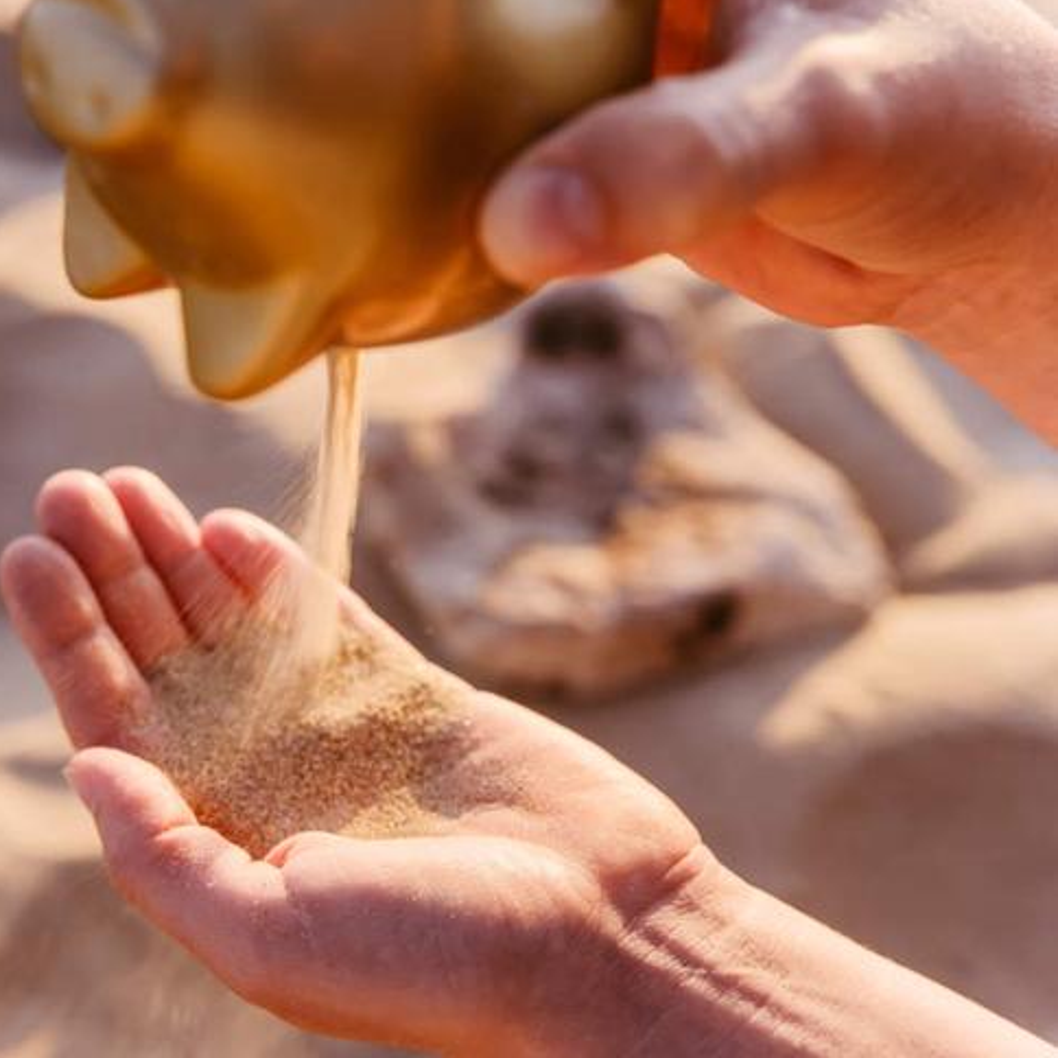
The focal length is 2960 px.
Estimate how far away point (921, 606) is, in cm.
91.8
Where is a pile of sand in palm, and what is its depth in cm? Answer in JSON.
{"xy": [311, 735], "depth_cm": 78.8}
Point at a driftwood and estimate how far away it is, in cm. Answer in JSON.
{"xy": [613, 512], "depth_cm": 92.8}
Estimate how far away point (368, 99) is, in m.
0.56
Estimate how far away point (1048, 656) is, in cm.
89.2
